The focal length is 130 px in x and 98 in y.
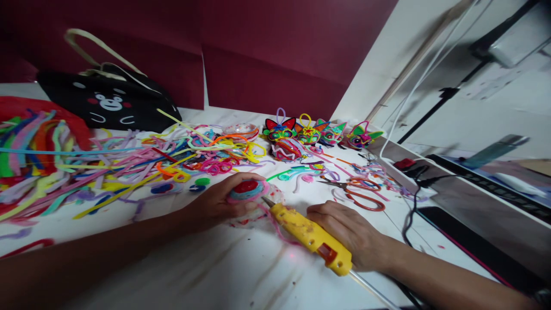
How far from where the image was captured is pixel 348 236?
0.491ft

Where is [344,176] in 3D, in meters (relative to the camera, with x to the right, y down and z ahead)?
(0.183, 0.074, 0.383)

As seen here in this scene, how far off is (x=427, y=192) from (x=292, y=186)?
0.351 meters

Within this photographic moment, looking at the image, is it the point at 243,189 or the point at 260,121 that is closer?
the point at 243,189

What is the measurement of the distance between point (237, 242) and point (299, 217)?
0.384 ft

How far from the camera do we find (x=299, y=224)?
15.2cm

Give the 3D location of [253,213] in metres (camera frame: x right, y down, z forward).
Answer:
(-0.035, 0.098, 0.177)

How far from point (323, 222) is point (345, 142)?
1.793ft

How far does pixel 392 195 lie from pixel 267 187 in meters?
0.348

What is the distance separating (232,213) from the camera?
15.9cm

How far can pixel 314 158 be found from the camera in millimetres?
448

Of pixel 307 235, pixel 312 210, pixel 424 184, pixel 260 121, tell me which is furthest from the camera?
pixel 260 121

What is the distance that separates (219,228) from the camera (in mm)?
202

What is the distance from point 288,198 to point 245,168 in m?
0.142

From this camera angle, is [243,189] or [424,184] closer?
[243,189]

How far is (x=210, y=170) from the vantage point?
0.304 meters

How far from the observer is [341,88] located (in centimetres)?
51.2

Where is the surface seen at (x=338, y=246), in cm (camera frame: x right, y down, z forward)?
(6.2, 12.6, 14.4)

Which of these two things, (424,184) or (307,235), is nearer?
(307,235)

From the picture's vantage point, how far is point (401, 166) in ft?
1.315

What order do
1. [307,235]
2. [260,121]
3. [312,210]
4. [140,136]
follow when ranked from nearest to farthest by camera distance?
1. [307,235]
2. [312,210]
3. [140,136]
4. [260,121]

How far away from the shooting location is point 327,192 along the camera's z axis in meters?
0.319

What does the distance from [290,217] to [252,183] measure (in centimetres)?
8.4
